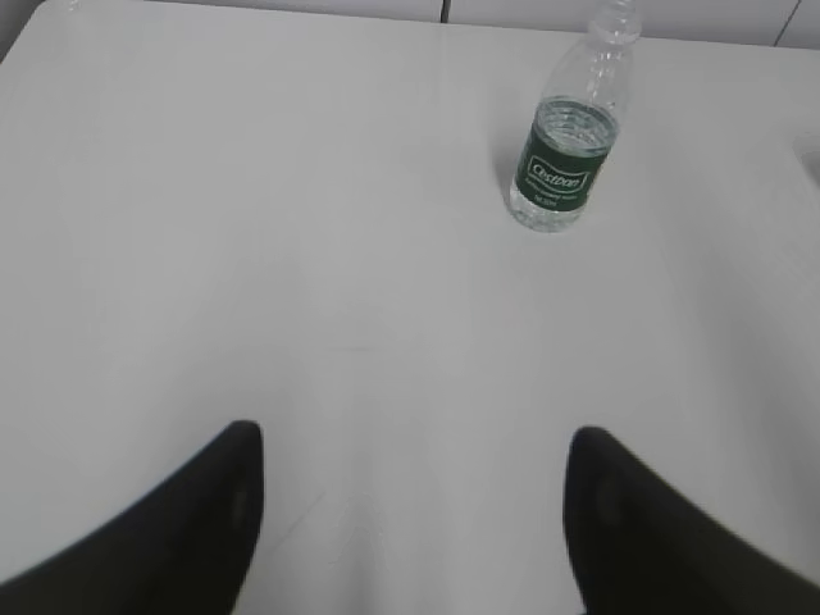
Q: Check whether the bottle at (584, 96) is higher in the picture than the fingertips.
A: yes
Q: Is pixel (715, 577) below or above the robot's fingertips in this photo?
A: below
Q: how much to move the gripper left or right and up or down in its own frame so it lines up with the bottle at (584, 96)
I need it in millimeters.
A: right 109 mm, then up 40 mm
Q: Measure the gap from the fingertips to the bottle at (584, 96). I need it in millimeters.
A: 346 mm
